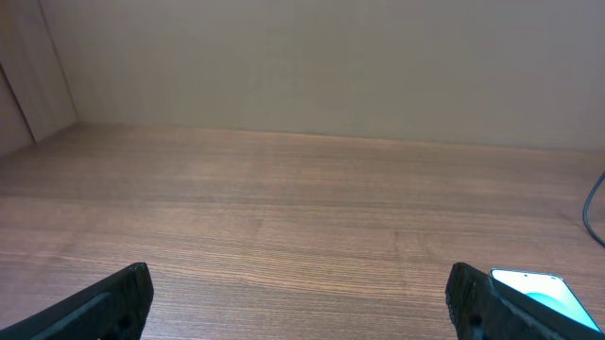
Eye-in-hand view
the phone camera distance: 300 mm.
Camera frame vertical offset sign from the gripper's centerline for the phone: Down.
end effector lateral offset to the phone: 240 mm right.
